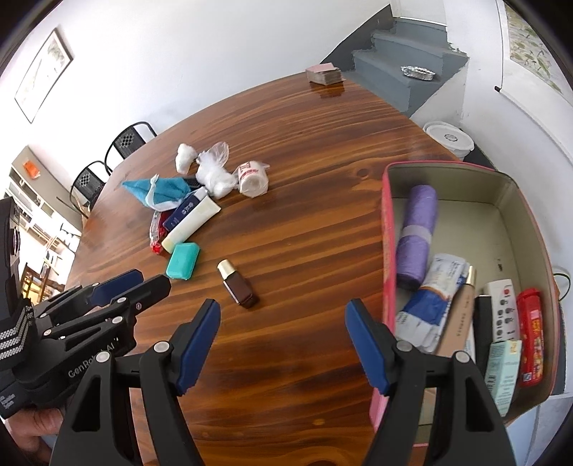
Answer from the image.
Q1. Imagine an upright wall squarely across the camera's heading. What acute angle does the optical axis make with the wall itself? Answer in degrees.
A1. 38

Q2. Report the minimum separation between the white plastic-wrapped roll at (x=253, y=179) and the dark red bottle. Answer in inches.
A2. 4.0

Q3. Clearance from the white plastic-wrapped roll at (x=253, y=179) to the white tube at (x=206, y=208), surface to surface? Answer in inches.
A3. 1.7

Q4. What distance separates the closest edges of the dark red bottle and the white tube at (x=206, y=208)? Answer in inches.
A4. 3.6

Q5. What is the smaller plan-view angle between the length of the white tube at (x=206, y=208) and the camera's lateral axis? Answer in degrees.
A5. 49

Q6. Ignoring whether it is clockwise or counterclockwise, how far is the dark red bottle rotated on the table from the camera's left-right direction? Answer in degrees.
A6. 48

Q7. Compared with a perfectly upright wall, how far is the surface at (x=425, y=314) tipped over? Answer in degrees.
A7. 75

